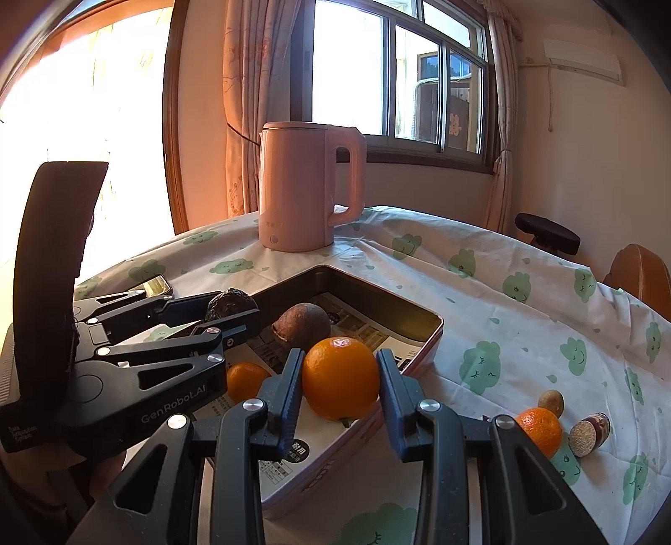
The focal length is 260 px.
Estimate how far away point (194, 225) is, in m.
0.955
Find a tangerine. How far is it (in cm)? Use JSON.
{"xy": [245, 377], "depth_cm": 16.9}
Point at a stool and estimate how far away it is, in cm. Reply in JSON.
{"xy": [553, 237], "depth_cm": 135.1}
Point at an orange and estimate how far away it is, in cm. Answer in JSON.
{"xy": [341, 375], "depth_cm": 9.8}
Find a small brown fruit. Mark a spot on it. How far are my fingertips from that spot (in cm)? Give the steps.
Where the fingertips would meet: at (340, 359), depth ≈ 12.9 cm
Small brown fruit: at (304, 324), depth ≈ 20.3 cm
Forward = object depth − fingertip depth = 20.3 − 12.9 = 7.4 cm
Right of the fingertips ≈ -2.8 cm
Down from the fingertips ≈ -0.8 cm
Distance = √(forward² + right² + down²) = √(7.4² + (-2.8)² + (-0.8)²) = 8.0 cm
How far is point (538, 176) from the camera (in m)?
1.657
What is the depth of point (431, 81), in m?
1.265
